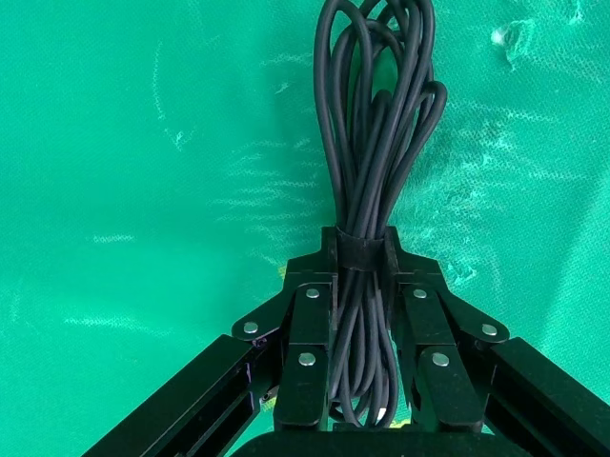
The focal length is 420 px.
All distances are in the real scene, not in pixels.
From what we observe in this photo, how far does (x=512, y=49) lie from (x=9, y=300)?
249 millimetres

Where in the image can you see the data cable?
[375, 125]

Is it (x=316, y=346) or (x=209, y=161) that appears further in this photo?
(x=209, y=161)

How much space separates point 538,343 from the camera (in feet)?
0.574

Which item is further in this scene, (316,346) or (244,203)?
(244,203)

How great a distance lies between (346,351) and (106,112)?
13.8 cm

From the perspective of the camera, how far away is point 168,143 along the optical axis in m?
0.178

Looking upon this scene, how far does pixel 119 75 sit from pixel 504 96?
15.3 cm

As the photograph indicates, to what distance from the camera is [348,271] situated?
0.153 m

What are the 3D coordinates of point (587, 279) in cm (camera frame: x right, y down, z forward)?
(11.9, 2.2, 16.5)

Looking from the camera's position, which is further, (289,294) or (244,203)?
(244,203)

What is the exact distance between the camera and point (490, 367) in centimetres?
9.7

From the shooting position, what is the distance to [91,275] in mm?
199

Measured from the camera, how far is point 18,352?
21.5 cm

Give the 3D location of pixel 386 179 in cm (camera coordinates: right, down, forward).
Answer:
(2.9, -1.8, 14.8)

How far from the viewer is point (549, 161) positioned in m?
0.157

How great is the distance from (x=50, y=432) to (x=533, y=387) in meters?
0.241

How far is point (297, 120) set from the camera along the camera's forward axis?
0.168 meters
